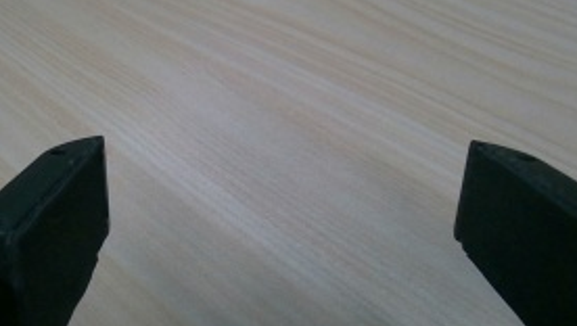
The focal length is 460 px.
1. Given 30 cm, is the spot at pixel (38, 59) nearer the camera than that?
Yes.
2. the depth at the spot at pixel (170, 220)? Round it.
14 cm.
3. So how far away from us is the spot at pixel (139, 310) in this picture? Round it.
13 cm.
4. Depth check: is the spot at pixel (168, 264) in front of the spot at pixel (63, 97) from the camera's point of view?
Yes.
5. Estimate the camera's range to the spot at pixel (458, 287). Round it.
14 cm.
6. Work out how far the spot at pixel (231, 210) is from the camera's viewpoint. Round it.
14 cm.
